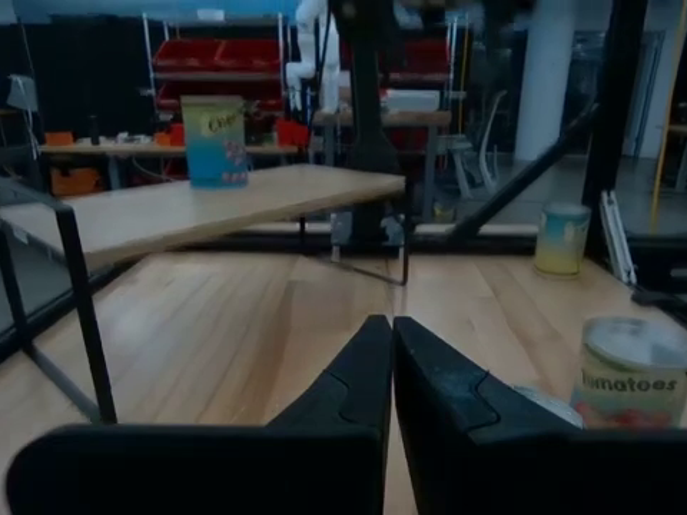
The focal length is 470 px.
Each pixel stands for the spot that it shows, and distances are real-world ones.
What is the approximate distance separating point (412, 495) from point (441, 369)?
265mm

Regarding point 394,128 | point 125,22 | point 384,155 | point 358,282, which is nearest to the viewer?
point 358,282

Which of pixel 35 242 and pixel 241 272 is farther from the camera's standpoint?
pixel 241 272

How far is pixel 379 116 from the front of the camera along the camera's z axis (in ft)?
2.321

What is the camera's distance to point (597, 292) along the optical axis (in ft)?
2.001

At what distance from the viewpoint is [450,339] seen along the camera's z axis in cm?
49.5

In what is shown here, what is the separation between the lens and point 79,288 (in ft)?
1.044

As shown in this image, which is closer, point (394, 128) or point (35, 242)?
point (35, 242)

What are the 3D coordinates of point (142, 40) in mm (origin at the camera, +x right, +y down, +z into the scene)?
(-1518, -1638, 3537)

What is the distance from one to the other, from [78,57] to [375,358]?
4257mm

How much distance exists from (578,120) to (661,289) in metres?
0.319

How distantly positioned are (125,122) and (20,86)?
0.750 m

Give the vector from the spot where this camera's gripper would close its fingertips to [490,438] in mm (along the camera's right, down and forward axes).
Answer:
(4, 2, -54)

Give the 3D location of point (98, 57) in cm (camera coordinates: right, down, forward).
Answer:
(-184.8, -150.3, 353.0)

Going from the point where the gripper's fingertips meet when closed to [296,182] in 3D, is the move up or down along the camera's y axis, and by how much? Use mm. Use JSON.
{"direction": "up", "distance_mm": 112}

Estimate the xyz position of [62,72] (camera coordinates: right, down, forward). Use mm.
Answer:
(-2116, -1394, 3531)

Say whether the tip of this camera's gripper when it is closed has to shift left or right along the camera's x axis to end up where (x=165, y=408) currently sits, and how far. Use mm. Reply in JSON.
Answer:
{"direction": "left", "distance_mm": 162}

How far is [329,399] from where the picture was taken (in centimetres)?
6.6

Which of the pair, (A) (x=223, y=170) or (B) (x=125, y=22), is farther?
(B) (x=125, y=22)

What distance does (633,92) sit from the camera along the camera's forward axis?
65.3cm

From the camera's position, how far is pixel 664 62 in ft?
12.181

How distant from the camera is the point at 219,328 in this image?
0.525m

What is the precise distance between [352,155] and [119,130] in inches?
137.93

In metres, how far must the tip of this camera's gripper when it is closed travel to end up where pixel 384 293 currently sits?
0.508

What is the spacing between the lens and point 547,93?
3825 mm

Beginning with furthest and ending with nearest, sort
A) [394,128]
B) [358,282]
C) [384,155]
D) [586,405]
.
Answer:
[394,128]
[384,155]
[358,282]
[586,405]

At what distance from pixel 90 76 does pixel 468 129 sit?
2.944 metres
